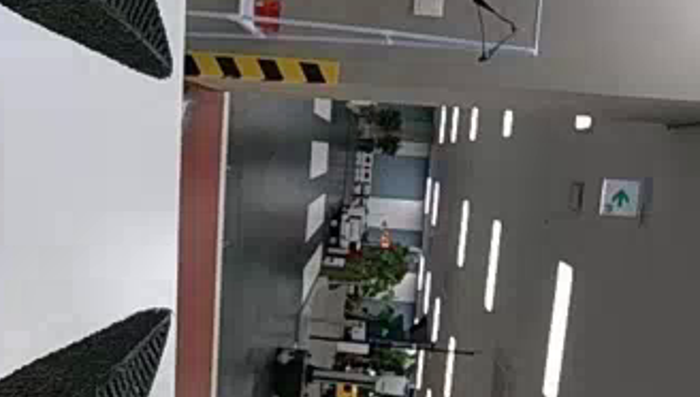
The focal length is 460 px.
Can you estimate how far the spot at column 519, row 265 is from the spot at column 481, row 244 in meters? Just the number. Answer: 2.06
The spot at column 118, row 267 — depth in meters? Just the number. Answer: 0.41
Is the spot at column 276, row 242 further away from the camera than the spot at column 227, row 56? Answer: yep
